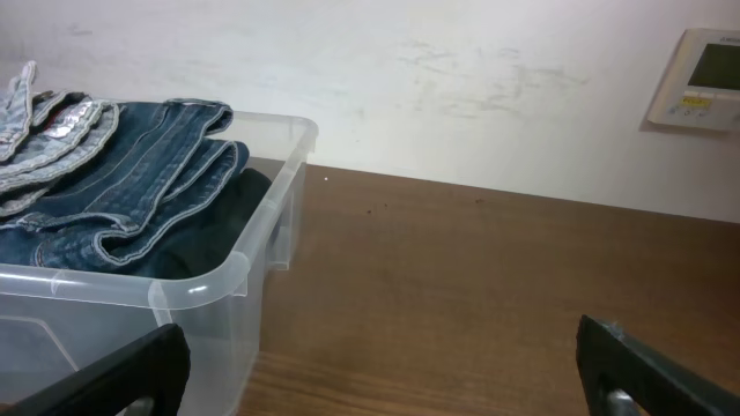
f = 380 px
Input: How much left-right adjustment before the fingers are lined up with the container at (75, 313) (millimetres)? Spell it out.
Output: left by one hundred forty-three millimetres
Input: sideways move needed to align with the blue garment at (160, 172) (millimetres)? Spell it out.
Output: left by one hundred fifty-five millimetres
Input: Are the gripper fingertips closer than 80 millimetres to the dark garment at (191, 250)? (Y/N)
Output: N
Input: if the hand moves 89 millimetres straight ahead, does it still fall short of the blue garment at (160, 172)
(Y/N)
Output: Y
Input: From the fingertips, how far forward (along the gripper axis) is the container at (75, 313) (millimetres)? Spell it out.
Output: seventy-one millimetres
